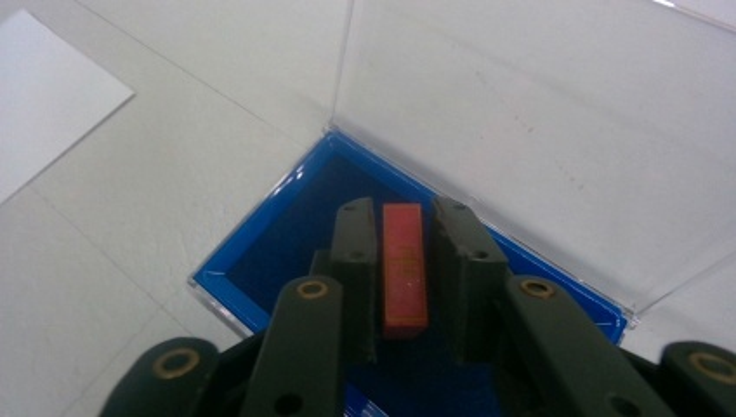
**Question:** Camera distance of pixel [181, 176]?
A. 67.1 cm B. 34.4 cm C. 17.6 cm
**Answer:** C.

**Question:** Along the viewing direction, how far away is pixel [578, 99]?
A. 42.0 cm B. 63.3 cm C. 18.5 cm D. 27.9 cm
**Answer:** C.

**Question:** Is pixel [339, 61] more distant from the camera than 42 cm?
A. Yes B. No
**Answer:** B.

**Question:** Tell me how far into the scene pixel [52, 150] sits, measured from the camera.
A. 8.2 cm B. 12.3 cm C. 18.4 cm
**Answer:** C.

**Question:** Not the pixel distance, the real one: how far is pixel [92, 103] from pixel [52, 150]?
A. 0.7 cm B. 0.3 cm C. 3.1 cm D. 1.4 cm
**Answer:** C.

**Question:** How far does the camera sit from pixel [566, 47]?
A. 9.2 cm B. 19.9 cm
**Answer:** B.

